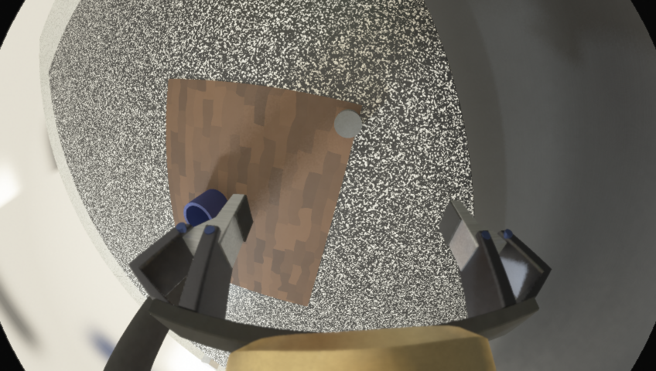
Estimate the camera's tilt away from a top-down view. 24°
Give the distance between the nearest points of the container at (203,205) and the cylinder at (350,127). 199 mm
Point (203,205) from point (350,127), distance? 218 mm
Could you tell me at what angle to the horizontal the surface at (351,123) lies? 0°
